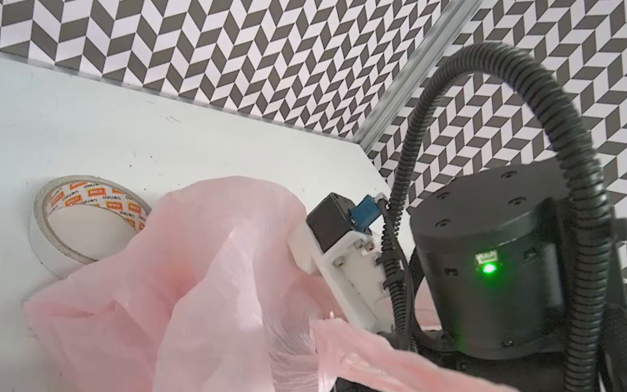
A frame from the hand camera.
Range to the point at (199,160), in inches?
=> 18.5
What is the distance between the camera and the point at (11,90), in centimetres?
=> 37.6
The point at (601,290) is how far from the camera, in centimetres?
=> 14.6
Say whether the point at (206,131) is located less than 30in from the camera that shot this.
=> yes
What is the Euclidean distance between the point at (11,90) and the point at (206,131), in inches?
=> 7.9
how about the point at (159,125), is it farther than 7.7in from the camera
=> yes
